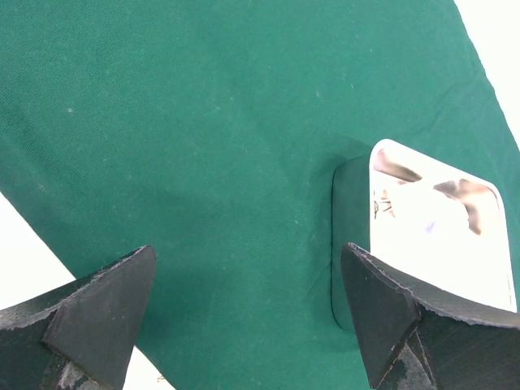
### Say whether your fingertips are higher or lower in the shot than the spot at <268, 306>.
The fingertips are higher in the shot.

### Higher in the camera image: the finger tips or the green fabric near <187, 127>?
The green fabric near <187, 127> is higher in the camera image.

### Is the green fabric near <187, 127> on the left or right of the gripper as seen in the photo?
The answer is left.

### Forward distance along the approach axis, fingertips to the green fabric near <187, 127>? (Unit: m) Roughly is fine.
Looks like 0.09 m.

